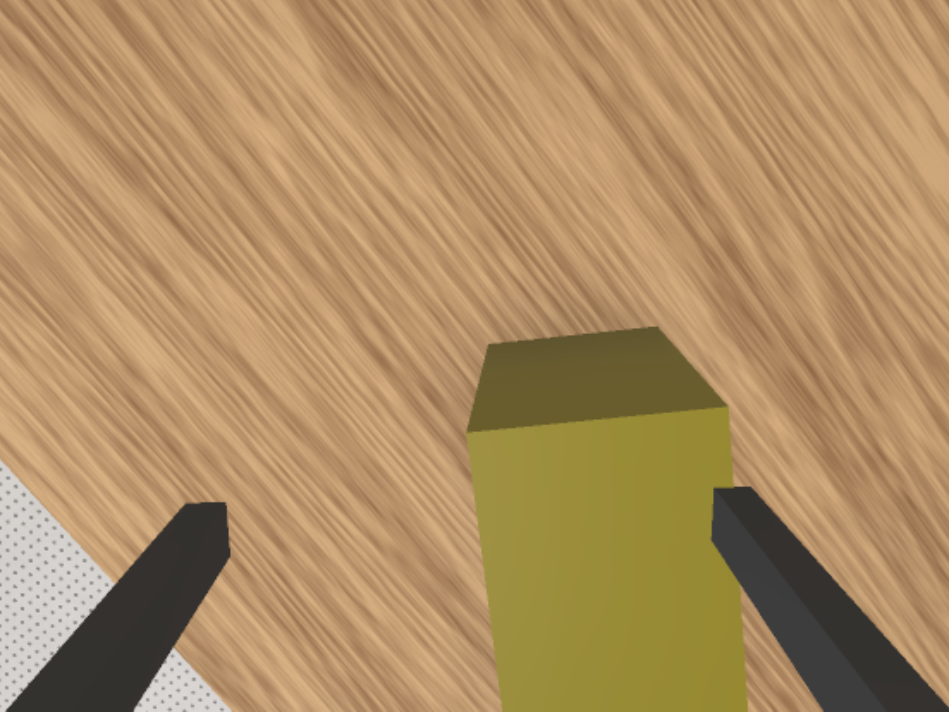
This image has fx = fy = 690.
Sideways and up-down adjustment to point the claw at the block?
Right 0.029 m, down 0.015 m.

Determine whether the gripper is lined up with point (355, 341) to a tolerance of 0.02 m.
No.

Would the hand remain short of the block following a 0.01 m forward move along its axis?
Yes.

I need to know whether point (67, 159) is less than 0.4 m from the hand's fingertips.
Yes.

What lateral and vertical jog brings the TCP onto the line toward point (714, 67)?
Right 0.078 m, up 0.097 m.

